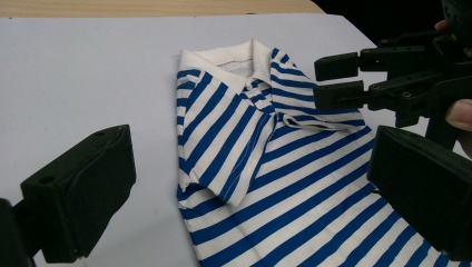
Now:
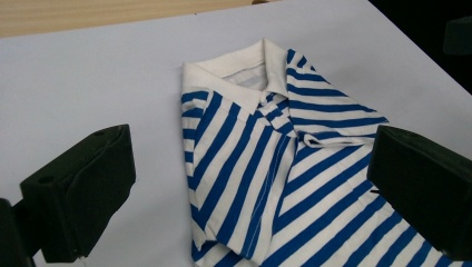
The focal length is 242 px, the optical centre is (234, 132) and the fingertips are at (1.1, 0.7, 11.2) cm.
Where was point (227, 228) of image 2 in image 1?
[209, 174]
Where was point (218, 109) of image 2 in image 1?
[208, 85]
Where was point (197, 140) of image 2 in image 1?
[188, 107]
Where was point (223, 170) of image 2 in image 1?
[209, 132]
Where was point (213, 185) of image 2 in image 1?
[199, 141]
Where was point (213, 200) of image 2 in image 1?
[198, 153]
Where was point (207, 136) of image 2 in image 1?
[197, 104]
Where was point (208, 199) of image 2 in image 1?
[194, 151]
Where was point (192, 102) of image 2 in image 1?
[186, 77]
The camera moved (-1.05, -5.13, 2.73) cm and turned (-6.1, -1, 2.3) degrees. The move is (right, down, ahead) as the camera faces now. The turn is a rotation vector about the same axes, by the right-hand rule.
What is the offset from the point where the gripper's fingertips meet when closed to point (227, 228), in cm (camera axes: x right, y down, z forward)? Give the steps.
Same point in image 1: (209, 174)
Lens distortion: small
Corrected for the turn = (209, 174) rotated by (6.1, 1, -2.3) degrees = (215, 149)
Shift in y = 149 − 228 = -79 px
Pixels from centre = 149 − 132 = 17 px
Depth = (focal length × move down − pixels from centre × move ahead) ÷ shift = (242 × (-5.13) − 17 × 2.73) ÷ (-79) = (-1241.46 − 46.41) ÷ (-79) = -1287.87 ÷ (-79) = 16.3 cm
Right of the camera = (x − centre x) × depth ÷ focal length = (227 − 234) × 16.3 ÷ 242 = -0.5 cm
Down from the camera = (y − centre y) × depth ÷ focal length = (228 − 132) × 16.3 ÷ 242 = 6.5 cm
Offset = (right, down, depth) − fingertips = (-0.5, 6.5, 16.3) − (1.1, 0.7, 11.2) = (-1.6, 5.8, 5.1) cm
Would closing now pinch that exact spot? no
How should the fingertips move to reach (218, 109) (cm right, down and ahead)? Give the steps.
Same point in image 1: (208, 85)
Lens distortion: small
Corrected for the turn = (208, 85) rotated by (6.1, 1, -2.3) degrees = (209, 59)
Shift in y = 59 − 109 = -50 px
Pixels from centre = 59 − 132 = -73 px
Depth = (focal length × move down − pixels from centre × move ahead) ÷ shift = (242 × (-5.13) − (-73) × 2.73) ÷ (-50) = (-1241.46 − (-199.29)) ÷ (-50) = -1042.17 ÷ (-50) = 20.8 cm
Right of the camera = (x − centre x) × depth ÷ focal length = (218 − 234) × 20.8 ÷ 242 = -1.4 cm
Down from the camera = (y − centre y) × depth ÷ focal length = (109 − 132) × 20.8 ÷ 242 = -2.0 cm
Offset = (right, down, depth) − fingertips = (-1.4, -2.0, 20.8) − (1.1, 0.7, 11.2) = (-2.5, -2.7, 9.6) cm
Would closing now pinch that exact spot? no
